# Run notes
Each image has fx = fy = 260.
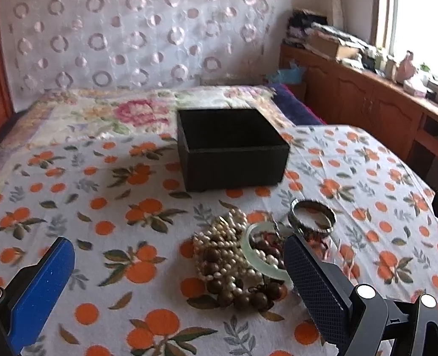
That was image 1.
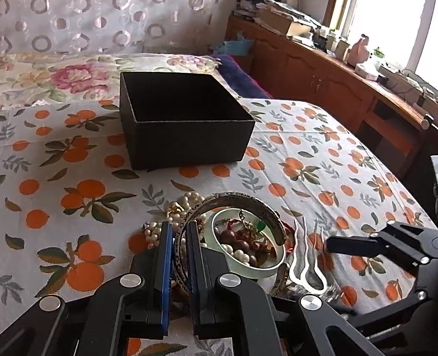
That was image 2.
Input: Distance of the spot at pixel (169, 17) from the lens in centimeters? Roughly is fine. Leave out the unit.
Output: 181
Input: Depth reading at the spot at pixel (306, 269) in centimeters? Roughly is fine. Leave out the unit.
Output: 22
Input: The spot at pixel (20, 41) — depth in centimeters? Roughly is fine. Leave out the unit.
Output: 133
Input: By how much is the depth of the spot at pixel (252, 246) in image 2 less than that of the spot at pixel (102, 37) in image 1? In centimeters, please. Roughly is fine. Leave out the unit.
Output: 147
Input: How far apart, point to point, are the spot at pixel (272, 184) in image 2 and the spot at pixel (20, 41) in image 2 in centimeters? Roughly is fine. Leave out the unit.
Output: 212
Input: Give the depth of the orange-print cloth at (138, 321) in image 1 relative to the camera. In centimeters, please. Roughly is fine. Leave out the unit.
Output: 18
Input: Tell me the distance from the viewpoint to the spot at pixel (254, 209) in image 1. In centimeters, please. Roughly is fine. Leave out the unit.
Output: 30
